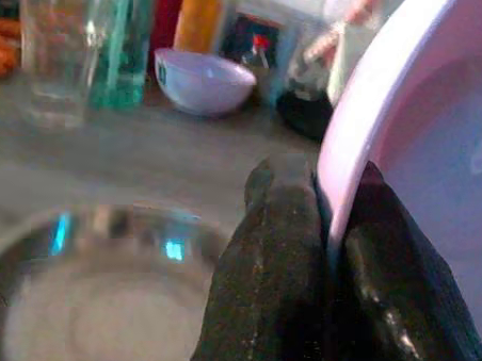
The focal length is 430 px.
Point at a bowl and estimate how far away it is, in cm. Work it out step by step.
Location: (180, 74)
Opposite edges: (156, 78), (250, 92)
Size in the image = √((250 - 156)² + (92 - 78)²) = 95 px
Real size ≈ 12.5 cm
Depth = focal length · real size / size in the image = 430 · 12.5 / 95 = 56.6 cm
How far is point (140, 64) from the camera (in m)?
0.51
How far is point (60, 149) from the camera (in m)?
0.37
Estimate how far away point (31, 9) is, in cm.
39.3
